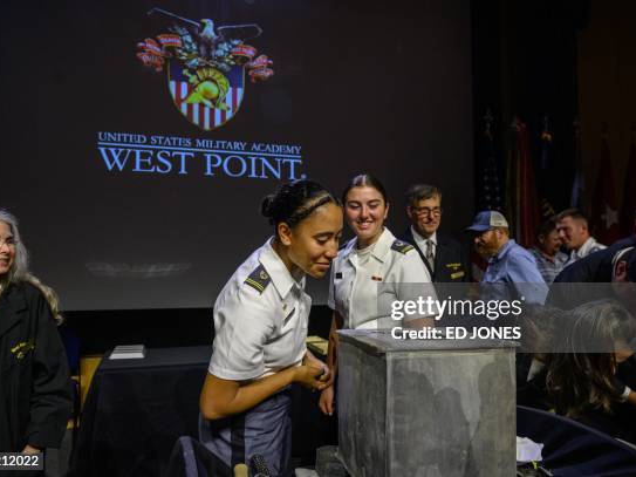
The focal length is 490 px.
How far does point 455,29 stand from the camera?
4.51m

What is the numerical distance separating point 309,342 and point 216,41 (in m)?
2.41

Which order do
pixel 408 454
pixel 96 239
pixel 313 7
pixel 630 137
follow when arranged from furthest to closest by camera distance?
1. pixel 630 137
2. pixel 313 7
3. pixel 96 239
4. pixel 408 454

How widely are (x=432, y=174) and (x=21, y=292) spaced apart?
3481 mm

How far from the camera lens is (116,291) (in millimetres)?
3447

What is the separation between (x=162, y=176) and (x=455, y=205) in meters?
2.60

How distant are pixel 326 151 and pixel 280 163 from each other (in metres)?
0.42

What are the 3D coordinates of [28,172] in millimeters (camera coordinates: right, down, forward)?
(-1962, -445, 3268)

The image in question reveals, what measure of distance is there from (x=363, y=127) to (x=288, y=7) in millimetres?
1142

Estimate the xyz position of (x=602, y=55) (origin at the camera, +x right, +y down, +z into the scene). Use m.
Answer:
(3.38, -2.17, 5.80)

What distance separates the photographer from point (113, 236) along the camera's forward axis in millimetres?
3463

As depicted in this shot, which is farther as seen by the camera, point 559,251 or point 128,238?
point 559,251

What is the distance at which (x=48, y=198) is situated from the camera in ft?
10.9

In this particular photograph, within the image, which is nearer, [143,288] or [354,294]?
[354,294]

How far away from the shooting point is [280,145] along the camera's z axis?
390cm

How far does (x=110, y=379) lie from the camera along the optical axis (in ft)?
7.69

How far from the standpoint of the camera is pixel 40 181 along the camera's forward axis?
130 inches

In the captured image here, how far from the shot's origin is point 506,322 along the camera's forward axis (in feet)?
4.51

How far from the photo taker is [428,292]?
1.78m

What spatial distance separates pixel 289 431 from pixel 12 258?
3.96 feet

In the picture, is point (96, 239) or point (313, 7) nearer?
point (96, 239)

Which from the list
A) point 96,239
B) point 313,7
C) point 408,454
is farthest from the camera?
point 313,7

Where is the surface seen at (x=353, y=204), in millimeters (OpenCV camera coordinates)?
(135, -131, 1873)
